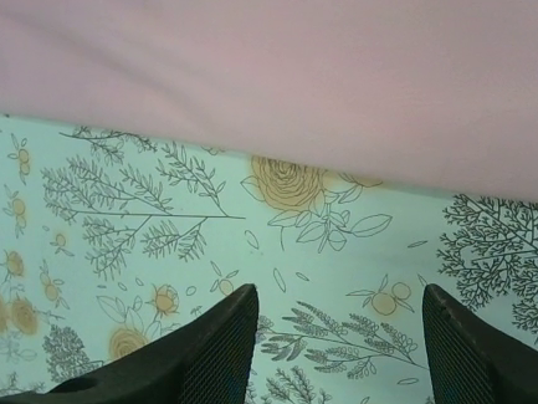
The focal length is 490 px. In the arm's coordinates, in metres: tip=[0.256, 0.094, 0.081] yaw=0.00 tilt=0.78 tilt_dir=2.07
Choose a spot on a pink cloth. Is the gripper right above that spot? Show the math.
Pink cloth: pixel (515, 64)
Where the gripper would land: (410, 245)
Gap right in the image ≈ 0.038 m
Gap up in the image ≈ 0.073 m
Image right, in the arm's axes = (cos(yaw), sin(yaw)) = (cos(0.00), sin(0.00)) = (1.000, 0.000)
Image up, in the arm's axes = (-sin(yaw), cos(yaw)) = (0.000, 1.000)
Move = gap right × image right + gap up × image up = 0.038 × (1.000, 0.000) + 0.073 × (0.000, 1.000) = (0.038, 0.073) m
New position = tip + move = (0.256, 0.094) + (0.038, 0.073) = (0.294, 0.167) m
Distance to move = √(0.038² + 0.073²) = 0.082 m
Lined up (within 0.02 m)? 0.082 ≥ 0.02, so no
